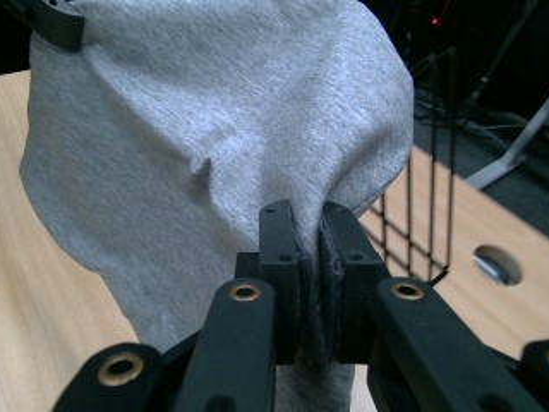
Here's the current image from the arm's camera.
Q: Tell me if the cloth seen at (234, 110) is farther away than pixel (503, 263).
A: No
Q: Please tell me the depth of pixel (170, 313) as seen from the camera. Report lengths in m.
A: Pixel (170, 313) sits about 0.179 metres away.
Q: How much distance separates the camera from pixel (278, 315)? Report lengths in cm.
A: 7.8 centimetres.
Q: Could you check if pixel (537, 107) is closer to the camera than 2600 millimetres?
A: Yes
